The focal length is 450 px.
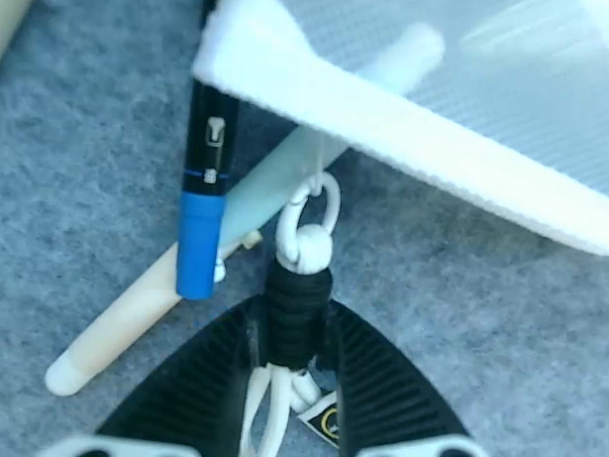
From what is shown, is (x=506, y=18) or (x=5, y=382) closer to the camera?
(x=506, y=18)

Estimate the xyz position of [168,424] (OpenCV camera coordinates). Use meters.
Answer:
(-0.025, 0.036, 0.083)

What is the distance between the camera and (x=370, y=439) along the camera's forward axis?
80 mm

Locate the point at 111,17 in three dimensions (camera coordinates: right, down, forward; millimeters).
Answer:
(-47, -52, 111)

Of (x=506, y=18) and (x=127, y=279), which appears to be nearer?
(x=506, y=18)

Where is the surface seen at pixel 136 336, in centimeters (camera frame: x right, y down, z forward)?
(-4.9, 3.2, 13.3)

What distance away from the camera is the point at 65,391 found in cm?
14.0

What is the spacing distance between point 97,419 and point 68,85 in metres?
0.105

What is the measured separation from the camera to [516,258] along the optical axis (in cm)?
12.5

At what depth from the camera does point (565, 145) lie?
4.48 inches

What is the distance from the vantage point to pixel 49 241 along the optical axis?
130 millimetres

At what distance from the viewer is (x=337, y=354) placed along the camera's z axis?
0.106 meters

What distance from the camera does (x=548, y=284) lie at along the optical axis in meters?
0.126

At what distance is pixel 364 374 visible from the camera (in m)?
0.097

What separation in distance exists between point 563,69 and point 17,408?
0.625 feet

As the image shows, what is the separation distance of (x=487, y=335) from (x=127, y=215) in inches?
4.34

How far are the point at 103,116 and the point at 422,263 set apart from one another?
0.311 ft

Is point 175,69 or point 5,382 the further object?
point 5,382

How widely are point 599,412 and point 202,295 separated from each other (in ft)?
0.423

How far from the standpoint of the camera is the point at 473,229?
123 mm

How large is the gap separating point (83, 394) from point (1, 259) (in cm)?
4.9
